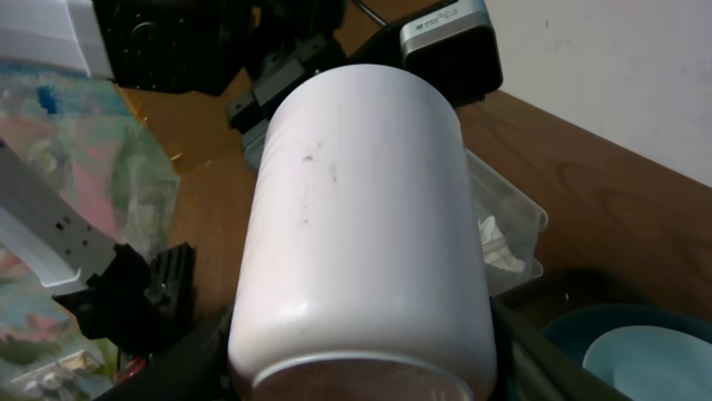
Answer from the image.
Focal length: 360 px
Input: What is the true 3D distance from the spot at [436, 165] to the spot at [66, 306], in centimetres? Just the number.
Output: 45.9
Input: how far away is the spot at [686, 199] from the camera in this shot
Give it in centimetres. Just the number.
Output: 46.4
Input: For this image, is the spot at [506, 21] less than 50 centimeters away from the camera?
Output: No
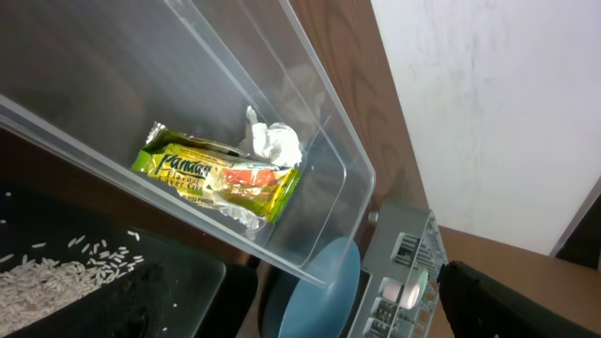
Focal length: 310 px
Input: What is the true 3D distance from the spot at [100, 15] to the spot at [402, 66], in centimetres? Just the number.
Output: 48.9
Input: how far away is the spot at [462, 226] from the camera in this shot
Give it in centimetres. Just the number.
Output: 105.5
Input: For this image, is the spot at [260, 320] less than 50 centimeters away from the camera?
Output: Yes
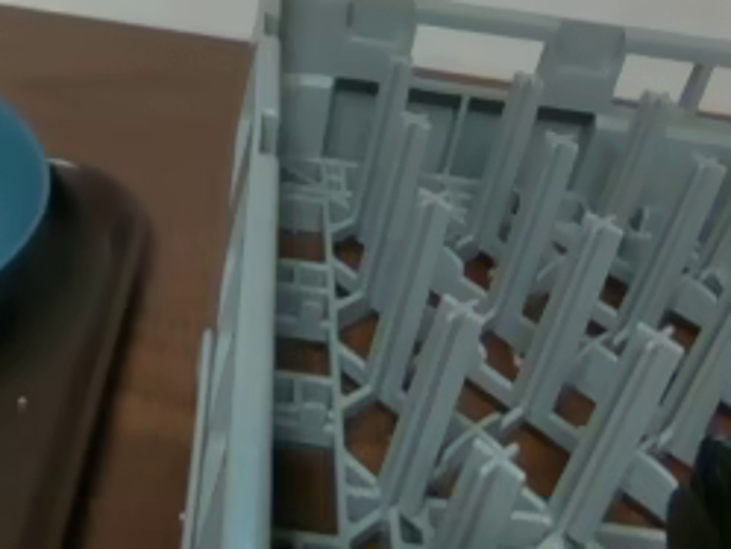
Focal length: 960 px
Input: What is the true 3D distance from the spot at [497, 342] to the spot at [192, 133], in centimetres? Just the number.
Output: 20.0
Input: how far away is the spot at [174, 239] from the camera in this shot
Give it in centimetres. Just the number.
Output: 41.5
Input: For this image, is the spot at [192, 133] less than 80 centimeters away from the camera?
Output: Yes
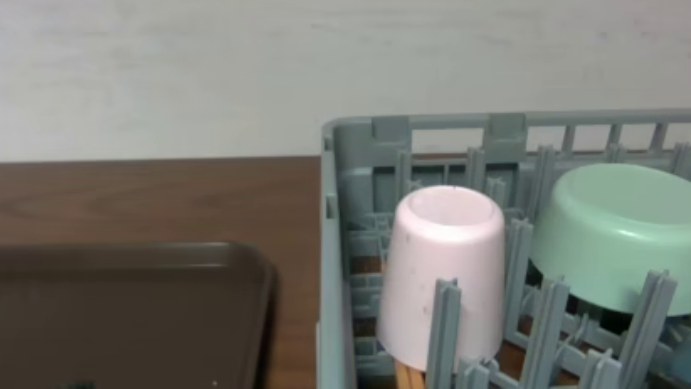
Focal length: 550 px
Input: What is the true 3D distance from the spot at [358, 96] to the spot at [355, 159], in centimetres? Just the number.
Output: 17.3
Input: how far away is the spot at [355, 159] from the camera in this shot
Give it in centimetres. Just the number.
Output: 44.1
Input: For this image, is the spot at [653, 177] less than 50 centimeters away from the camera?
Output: Yes
